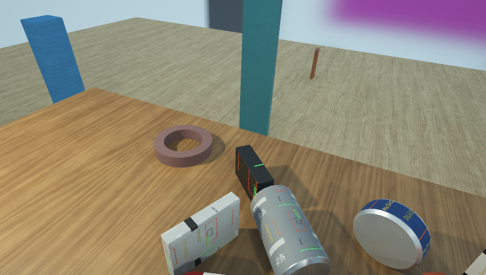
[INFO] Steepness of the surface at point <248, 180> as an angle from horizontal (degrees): 90
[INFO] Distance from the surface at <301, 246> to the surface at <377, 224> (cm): 10.9
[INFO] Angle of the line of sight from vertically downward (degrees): 56
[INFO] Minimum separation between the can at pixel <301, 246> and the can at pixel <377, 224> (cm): 6.1
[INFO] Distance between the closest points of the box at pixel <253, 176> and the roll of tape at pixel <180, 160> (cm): 6.8
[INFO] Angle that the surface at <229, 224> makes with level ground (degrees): 90
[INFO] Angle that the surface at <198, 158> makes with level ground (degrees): 90
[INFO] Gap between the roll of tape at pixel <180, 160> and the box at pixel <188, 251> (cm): 15.8
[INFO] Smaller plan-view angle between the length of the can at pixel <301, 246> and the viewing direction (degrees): 16
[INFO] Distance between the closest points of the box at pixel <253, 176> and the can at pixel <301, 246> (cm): 1.1
